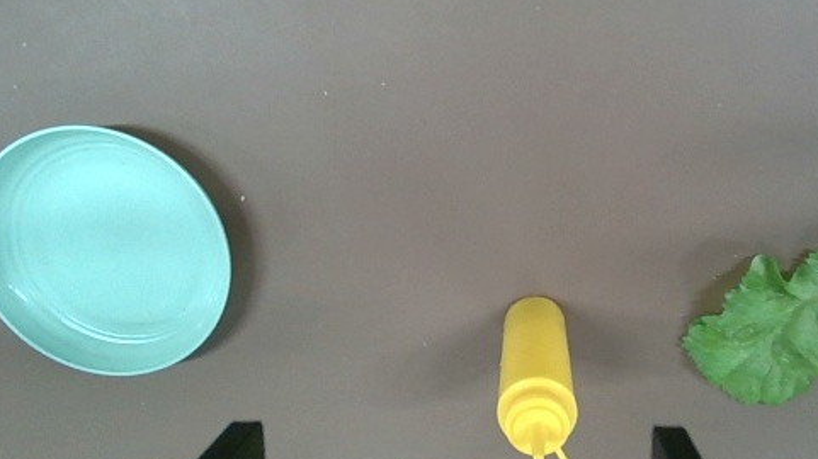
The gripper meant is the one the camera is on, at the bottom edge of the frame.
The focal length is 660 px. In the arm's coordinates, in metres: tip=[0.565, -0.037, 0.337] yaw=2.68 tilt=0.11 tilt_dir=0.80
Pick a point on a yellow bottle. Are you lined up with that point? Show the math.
Yellow bottle: at (539, 412)
Spot straight below the gripper: (503, 182)
Error right in the picture ≈ 0.023 m
Error up in the picture ≈ -0.106 m
Picture right, in the arm's axes = (cos(yaw), sin(yaw)) = (cos(2.68), sin(2.68)) = (-0.895, 0.445)
Picture up, in the arm's axes = (-sin(yaw), cos(yaw)) = (-0.445, -0.895)
Move = error right × picture right + error up × picture up = 0.023 × (-0.895, 0.445) + (-0.106) × (-0.445, -0.895) = (0.027, 0.105) m
Target = tip + move = (0.565, -0.037) + (0.027, 0.105) = (0.592, 0.068) m
Distance to move = √(0.027² + 0.105²) = 0.108 m
Lined up (within 0.02 m)? 0.108 ≥ 0.02, so no
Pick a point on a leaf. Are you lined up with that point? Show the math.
Leaf: at (778, 335)
Spot straight below the gripper: (503, 182)
Error right in the picture ≈ 0.211 m
Error up in the picture ≈ -0.122 m
Picture right, in the arm's axes = (cos(yaw), sin(yaw)) = (cos(2.68), sin(2.68)) = (-0.895, 0.445)
Picture up, in the arm's axes = (-sin(yaw), cos(yaw)) = (-0.445, -0.895)
Move = error right × picture right + error up × picture up = 0.211 × (-0.895, 0.445) + (-0.122) × (-0.445, -0.895) = (-0.135, 0.203) m
Target = tip + move = (0.565, -0.037) + (-0.135, 0.203) = (0.430, 0.166) m
Distance to move = √((-0.135)² + 0.203²) = 0.244 m
Lined up (within 0.02 m)? 0.244 ≥ 0.02, so no
